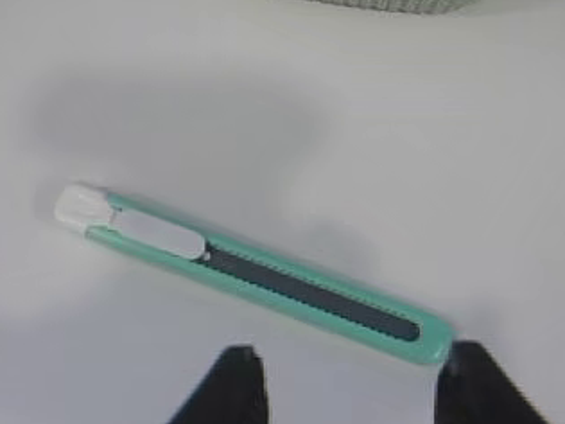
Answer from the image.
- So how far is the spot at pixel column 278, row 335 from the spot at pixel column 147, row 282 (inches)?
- Approx. 1.7in
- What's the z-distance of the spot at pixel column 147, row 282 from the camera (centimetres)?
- Approx. 28.1cm
